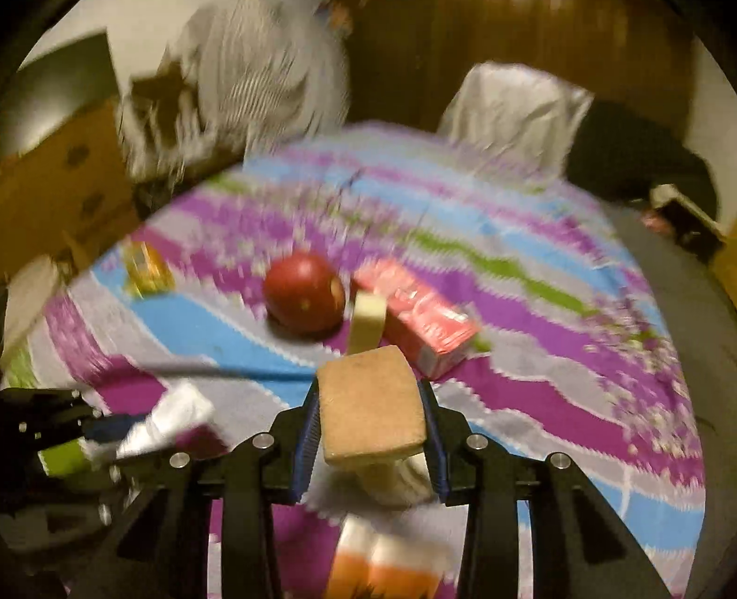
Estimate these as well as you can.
Say the depth of the red carton. Give it in inches. Answer in JSON. -> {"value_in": 9.5}
Which one is farther, camera-wise: the orange packet at (385, 565) or the surface at (478, 230)? Answer in JSON. -> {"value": "surface at (478, 230)"}
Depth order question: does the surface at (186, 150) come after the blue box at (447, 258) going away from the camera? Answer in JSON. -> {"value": null}
Locate the tan sponge-like block and estimate the distance from the camera (inches). Answer in JSON. -> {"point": [371, 405], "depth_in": 4.1}
